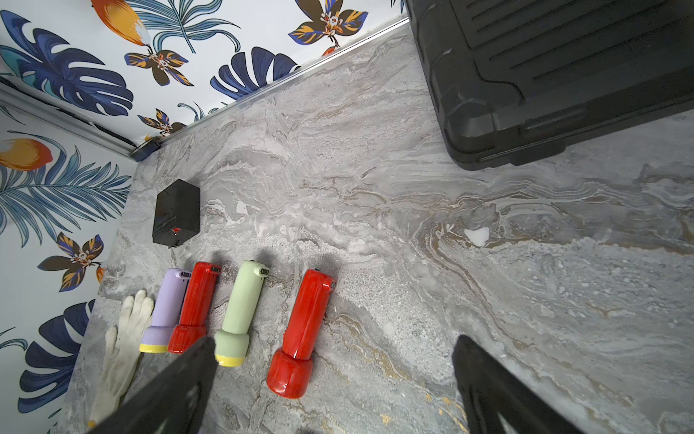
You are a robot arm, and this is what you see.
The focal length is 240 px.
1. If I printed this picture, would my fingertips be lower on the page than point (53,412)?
no
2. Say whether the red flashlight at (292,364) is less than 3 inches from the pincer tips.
no
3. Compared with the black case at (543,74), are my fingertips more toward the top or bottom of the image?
bottom
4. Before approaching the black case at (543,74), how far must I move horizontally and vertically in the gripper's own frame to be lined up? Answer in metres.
right 0.155 metres / up 0.093 metres
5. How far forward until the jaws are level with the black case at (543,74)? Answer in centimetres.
14.7 centimetres
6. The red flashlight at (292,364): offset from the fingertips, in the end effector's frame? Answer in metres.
left 0.047 metres / down 0.159 metres / forward 0.100 metres
